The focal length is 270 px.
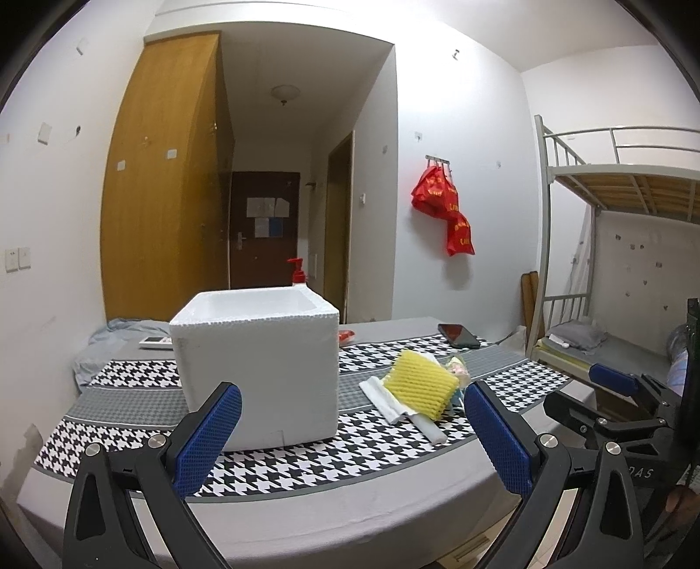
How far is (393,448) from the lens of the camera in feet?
0.955

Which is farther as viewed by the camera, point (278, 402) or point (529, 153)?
point (529, 153)

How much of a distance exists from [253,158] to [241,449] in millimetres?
4204

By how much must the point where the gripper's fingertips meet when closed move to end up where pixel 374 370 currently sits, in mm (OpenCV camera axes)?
(43, 90, 375)

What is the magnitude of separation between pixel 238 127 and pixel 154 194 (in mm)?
2488

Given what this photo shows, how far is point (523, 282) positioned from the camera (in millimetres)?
2108

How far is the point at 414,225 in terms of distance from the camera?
5.312 ft

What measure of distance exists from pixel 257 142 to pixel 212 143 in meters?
1.968

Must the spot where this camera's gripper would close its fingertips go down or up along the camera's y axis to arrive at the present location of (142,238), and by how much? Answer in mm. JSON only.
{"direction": "up", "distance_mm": 416}

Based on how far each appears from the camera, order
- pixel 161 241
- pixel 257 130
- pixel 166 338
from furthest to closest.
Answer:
pixel 257 130 > pixel 161 241 > pixel 166 338

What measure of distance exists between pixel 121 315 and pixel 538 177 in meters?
3.596

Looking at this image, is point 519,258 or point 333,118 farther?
point 333,118

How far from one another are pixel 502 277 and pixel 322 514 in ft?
7.422

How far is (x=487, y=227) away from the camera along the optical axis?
1839mm

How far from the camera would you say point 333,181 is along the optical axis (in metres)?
2.882

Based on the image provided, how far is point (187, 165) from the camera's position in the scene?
1.236m

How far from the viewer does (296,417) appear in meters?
0.280

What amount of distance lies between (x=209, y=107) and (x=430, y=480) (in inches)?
92.36

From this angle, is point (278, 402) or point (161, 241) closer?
point (278, 402)

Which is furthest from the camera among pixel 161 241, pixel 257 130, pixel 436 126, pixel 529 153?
pixel 257 130

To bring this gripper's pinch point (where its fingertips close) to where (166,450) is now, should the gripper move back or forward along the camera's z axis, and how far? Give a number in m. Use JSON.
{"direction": "back", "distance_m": 0.070}

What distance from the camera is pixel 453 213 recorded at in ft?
5.148

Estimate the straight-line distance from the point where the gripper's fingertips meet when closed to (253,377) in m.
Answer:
0.161

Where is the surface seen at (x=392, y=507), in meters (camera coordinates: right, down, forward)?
(0.038, 0.194, 0.204)

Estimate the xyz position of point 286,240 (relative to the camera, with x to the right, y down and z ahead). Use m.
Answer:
(-0.989, -0.969, 3.926)

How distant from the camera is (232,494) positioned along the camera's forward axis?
201mm

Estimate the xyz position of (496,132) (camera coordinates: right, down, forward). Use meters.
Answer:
(1.230, -1.463, 1.703)
